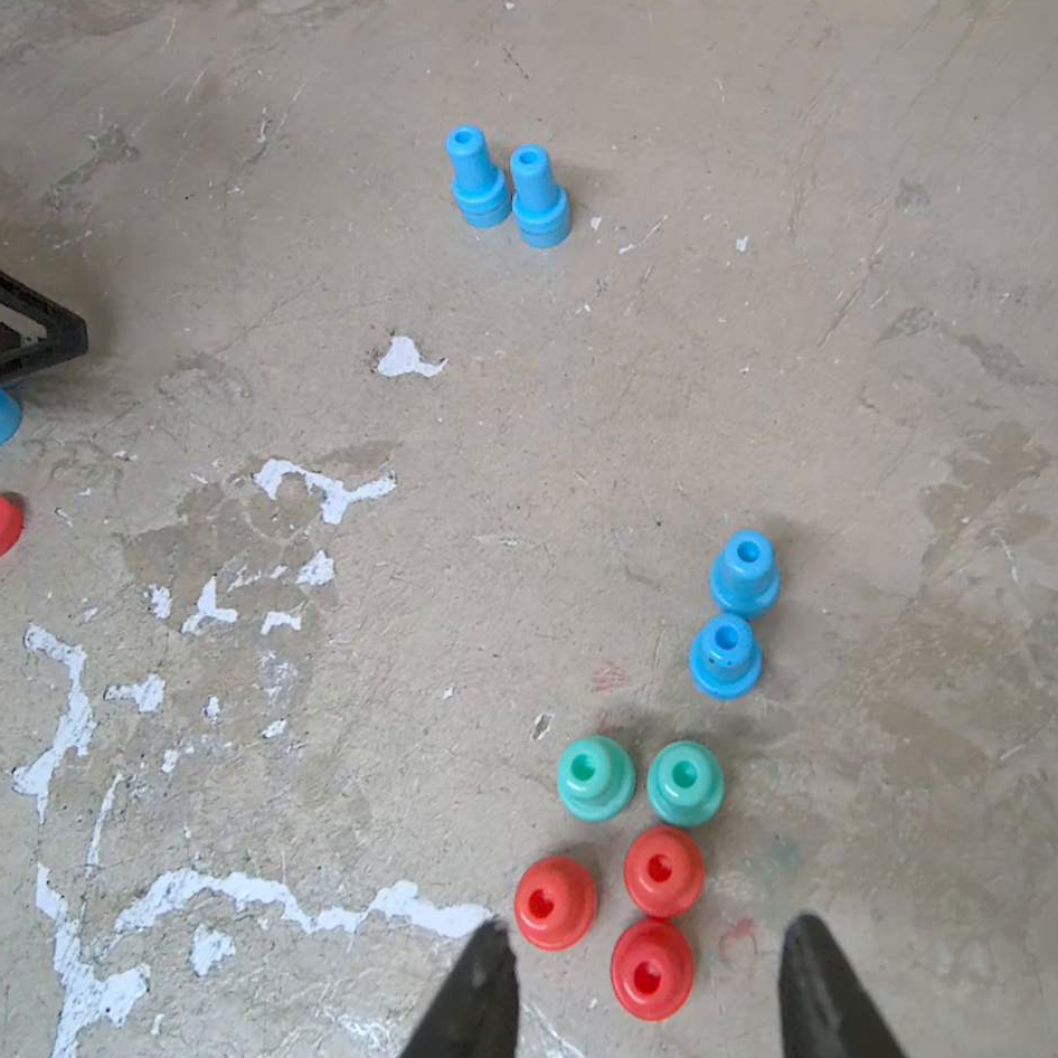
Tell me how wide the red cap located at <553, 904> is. It's about 0.026 meters across.
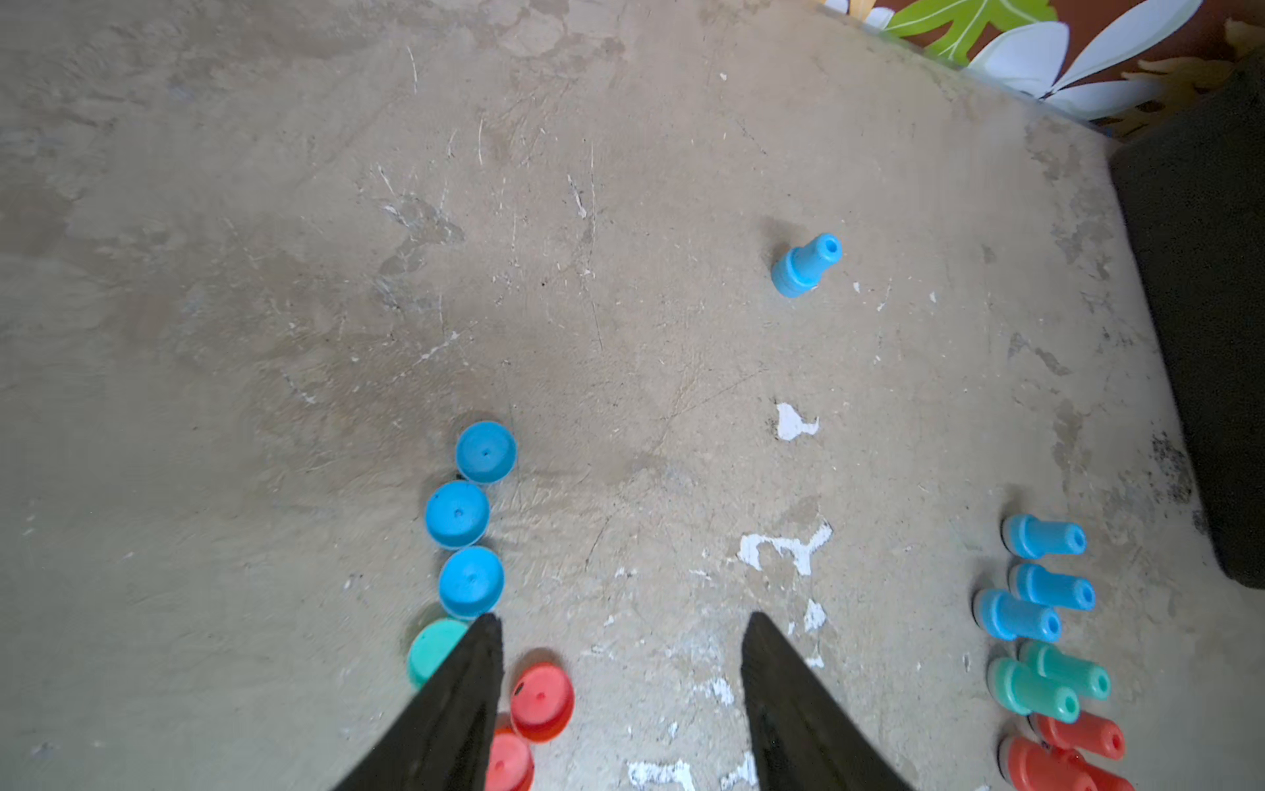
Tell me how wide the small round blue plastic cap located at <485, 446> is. It's about 0.026 meters across.
